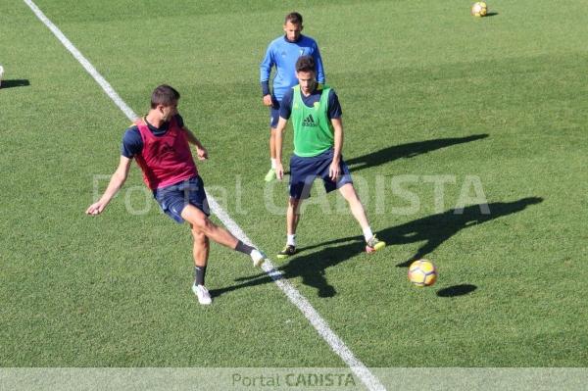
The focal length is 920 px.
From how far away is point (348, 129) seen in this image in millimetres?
15852

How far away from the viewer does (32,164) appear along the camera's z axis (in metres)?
14.3

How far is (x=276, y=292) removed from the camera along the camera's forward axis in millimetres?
10016

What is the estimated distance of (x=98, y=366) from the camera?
28.1 ft

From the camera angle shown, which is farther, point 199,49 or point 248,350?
point 199,49

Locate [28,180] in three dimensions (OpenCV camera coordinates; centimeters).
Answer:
(-391, -22, 1354)

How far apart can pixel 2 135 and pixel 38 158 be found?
1545mm

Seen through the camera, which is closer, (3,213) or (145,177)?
(145,177)

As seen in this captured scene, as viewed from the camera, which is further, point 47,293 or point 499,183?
point 499,183

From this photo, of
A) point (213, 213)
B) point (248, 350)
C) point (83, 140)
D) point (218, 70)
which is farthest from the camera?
point (218, 70)

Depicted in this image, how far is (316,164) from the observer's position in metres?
10.8

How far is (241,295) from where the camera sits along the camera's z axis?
9.97 meters

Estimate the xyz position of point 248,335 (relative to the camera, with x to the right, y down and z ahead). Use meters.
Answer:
(-0.45, 1.39, 9.09)

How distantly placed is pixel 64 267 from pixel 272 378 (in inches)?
139

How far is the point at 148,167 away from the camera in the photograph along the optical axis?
381 inches

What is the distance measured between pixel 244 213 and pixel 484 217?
3.17m

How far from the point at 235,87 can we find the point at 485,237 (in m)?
8.40

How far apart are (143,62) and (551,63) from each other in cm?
896

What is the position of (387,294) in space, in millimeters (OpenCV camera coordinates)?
(1005, 1063, 9852)

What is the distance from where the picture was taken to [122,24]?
80.4 feet

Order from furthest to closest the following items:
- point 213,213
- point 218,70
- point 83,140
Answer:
point 218,70 > point 83,140 > point 213,213

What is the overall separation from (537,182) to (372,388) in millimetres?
5965

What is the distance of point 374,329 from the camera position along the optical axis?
9117 mm
